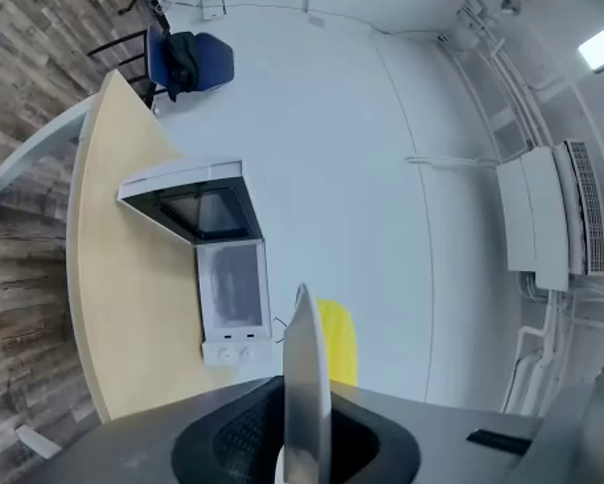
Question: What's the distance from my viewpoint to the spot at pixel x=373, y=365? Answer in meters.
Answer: 1.124

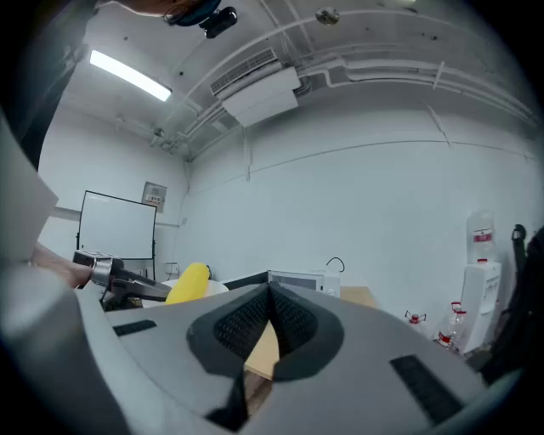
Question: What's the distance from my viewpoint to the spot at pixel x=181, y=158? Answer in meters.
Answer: 2.354

